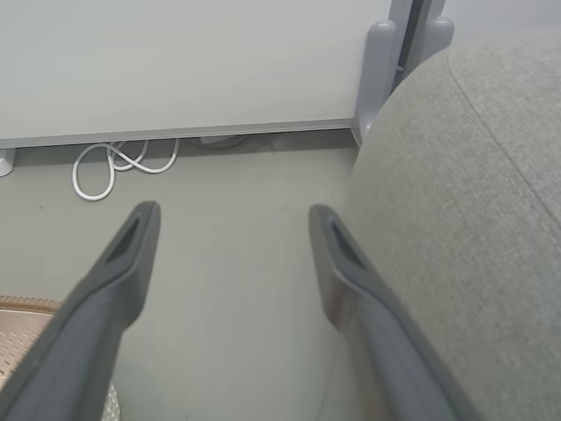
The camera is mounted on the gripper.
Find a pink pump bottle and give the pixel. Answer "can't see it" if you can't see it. can't see it
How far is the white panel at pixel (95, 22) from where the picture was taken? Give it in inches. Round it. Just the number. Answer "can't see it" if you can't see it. 19
